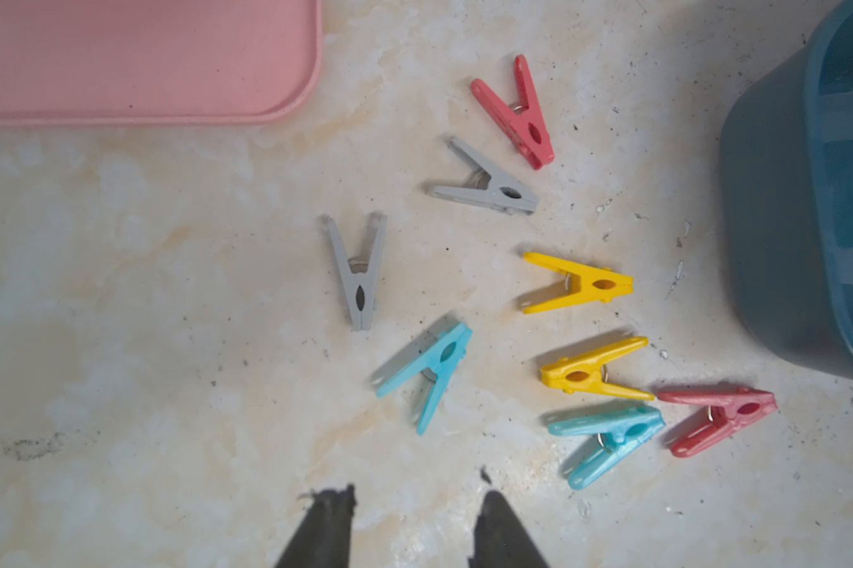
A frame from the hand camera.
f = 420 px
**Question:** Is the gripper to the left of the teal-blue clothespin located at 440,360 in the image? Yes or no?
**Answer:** Yes.

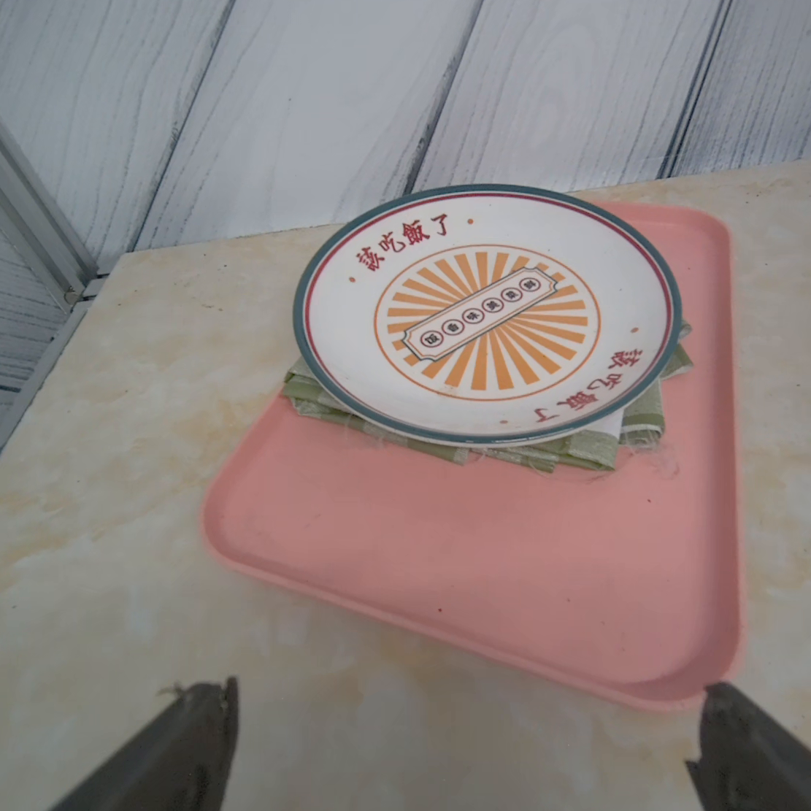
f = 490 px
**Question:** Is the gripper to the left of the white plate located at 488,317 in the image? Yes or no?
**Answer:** Yes.

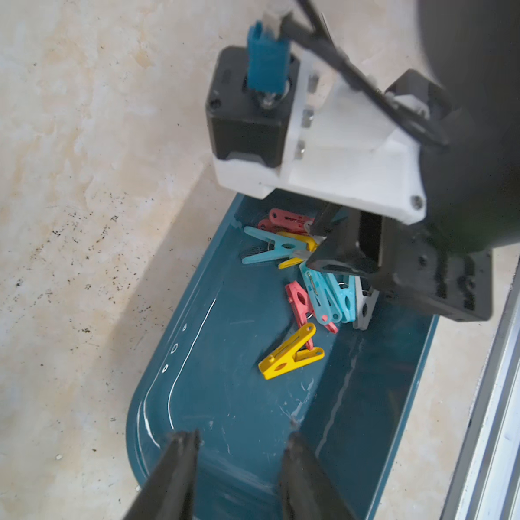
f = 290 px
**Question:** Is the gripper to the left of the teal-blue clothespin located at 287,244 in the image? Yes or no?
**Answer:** Yes.

